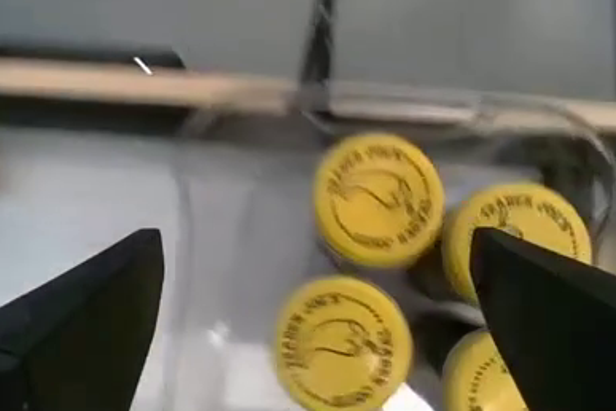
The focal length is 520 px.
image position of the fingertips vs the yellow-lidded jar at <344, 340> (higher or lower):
higher
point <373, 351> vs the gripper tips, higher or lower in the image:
lower
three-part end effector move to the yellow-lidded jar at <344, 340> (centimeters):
1.6 to the right / 7.2 down / 5.8 forward
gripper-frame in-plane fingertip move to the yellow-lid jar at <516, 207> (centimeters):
7.8 to the right / 2.7 down
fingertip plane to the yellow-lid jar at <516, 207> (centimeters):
7.5
